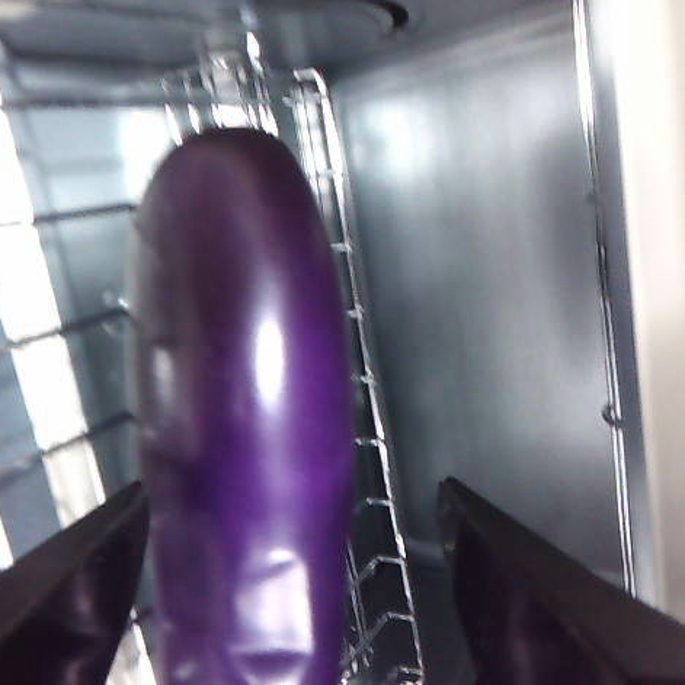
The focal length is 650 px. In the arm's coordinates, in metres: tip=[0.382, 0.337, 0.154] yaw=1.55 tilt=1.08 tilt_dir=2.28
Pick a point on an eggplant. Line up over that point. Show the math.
Eggplant: pixel (243, 418)
Going straight down, the gripper lands at: (297, 501)
Offset right in the picture ≈ -0.019 m
Offset up in the picture ≈ 0.014 m
Picture right, in the arm's axes = (cos(yaw), sin(yaw)) = (cos(1.55), sin(1.55)) = (0.021, 1.000)
Picture up, in the arm's axes = (-sin(yaw), cos(yaw)) = (-1.000, 0.021)
Move = offset right × picture right + offset up × picture up = -0.019 × (0.021, 1.000) + 0.014 × (-1.000, 0.021) = (-0.014, -0.019) m
New position = tip + move = (0.382, 0.337) + (-0.014, -0.019) = (0.368, 0.318) m
Distance to move = √((-0.014)² + (-0.019)²) = 0.024 m
Already lined up (within 0.02 m)? 0.024 ≥ 0.02, so no
